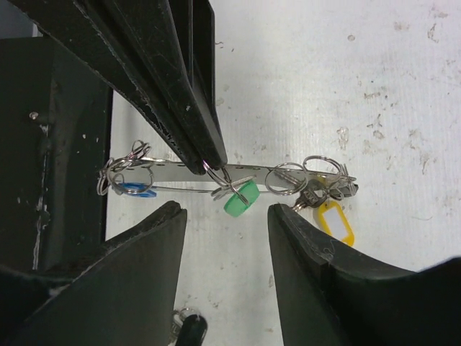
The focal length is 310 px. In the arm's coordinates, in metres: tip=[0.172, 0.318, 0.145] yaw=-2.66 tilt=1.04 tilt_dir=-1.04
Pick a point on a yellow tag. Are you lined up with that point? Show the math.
Yellow tag: pixel (329, 216)
Going straight down, the gripper lands at: (241, 217)
Offset right in the picture ≈ 0.080 m
Offset up in the picture ≈ 0.000 m
Picture right, in the arm's axes = (cos(yaw), sin(yaw)) = (cos(-2.66), sin(-2.66)) = (-0.886, -0.463)
Picture up, in the arm's axes = (-sin(yaw), cos(yaw)) = (0.463, -0.886)
Move = offset right × picture right + offset up × picture up = 0.080 × (-0.886, -0.463) + 0.000 × (0.463, -0.886) = (-0.071, -0.037) m
Target = tip + move = (0.172, 0.318) + (-0.071, -0.037) = (0.101, 0.281) m
Distance to move = √((-0.071)² + (-0.037)²) = 0.080 m
Lined up (within 0.02 m)? 0.080 ≥ 0.02, so no
